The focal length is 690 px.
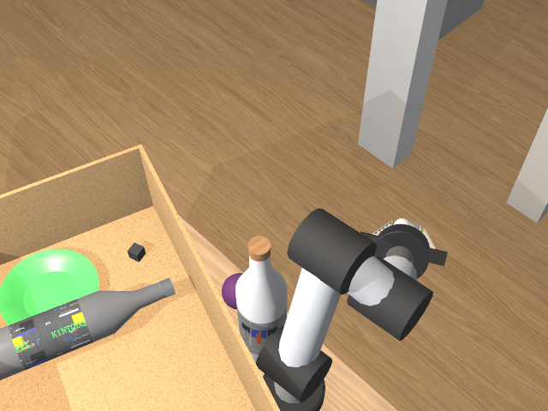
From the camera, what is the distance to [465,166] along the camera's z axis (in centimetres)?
249.0

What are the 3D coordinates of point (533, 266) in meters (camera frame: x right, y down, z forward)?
(0.846, 0.199, 2.233)

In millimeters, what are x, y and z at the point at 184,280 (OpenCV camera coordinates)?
(-160, 134, 1224)

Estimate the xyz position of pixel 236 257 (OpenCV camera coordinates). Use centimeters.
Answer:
(-12.3, 17.1, 226.4)

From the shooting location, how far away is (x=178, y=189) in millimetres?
2437

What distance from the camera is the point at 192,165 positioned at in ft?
8.212

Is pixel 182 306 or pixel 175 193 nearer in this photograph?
pixel 182 306

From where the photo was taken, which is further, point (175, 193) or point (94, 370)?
point (175, 193)

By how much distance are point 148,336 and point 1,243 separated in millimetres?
313

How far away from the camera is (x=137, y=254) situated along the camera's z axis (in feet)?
4.040

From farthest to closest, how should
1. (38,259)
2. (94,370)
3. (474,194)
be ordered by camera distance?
1. (474,194)
2. (38,259)
3. (94,370)

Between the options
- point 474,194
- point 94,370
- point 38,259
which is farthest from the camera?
point 474,194

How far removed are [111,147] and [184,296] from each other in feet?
4.843

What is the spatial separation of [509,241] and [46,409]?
66.02 inches

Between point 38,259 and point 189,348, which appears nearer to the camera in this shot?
point 189,348

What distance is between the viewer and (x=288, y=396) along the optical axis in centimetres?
103.3

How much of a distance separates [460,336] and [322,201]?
65.2 cm

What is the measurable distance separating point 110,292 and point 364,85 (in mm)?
1853

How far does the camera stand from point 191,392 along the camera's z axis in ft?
3.604

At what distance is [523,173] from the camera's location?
88.27 inches

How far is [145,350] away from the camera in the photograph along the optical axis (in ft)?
3.749

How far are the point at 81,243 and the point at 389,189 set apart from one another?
1392 millimetres

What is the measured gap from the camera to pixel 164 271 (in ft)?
4.054
